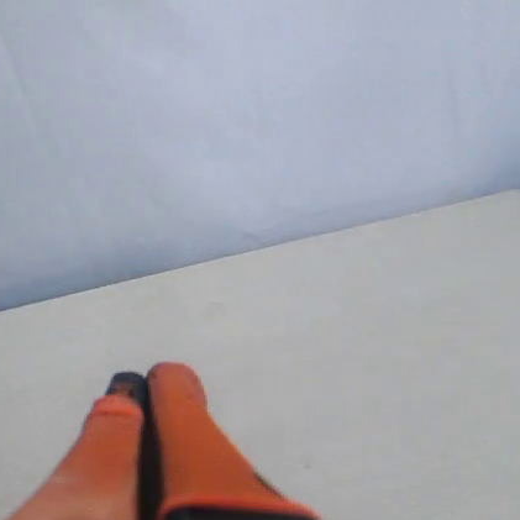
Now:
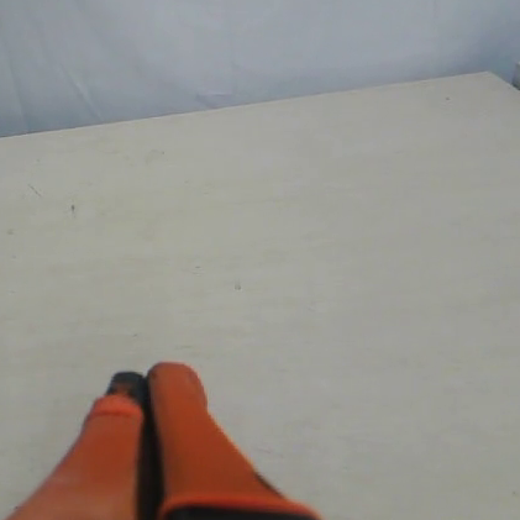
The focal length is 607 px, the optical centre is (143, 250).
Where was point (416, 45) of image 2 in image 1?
[448, 172]
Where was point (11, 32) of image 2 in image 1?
[83, 208]
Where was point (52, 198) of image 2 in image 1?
[138, 365]
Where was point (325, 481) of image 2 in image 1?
out of view
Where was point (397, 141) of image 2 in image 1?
[442, 284]
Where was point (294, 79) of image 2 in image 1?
[337, 212]
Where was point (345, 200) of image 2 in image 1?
[402, 359]
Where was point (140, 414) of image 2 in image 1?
on the gripper
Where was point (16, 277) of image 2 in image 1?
hidden
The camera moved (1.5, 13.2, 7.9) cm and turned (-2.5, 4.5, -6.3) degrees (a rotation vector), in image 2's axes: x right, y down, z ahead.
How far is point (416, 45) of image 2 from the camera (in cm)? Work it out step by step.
Same point in image 1: (448, 172)
Lens distortion: small
With the camera's turn undone = (448, 172) rotated by (2.5, -4.5, 6.3) degrees = (400, 179)
Disparity in y = 179 - 45 = 134 px
Pixels from centre = 179 - 250 = -71 px
Depth = (focal length * move down - pixels from centre * move ahead) / disparity = (607 * 13.2 - (-71) * 7.9) / 134 = (8012.4 - (-560.9)) / 134 = 8573.3 / 134 = 64.0 cm
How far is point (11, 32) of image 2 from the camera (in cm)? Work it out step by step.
Same point in image 1: (83, 208)
Lens distortion: small
With the camera's turn undone = (83, 208) rotated by (2.5, -4.5, 6.3) degrees = (41, 172)
Disparity in y = 172 - 32 = 140 px
Pixels from centre = 172 - 250 = -78 px
Depth = (focal length * move down - pixels from centre * move ahead) / disparity = (607 * 13.2 - (-78) * 7.9) / 140 = (8012.4 - (-616.2)) / 140 = 8628.6 / 140 = 61.6 cm
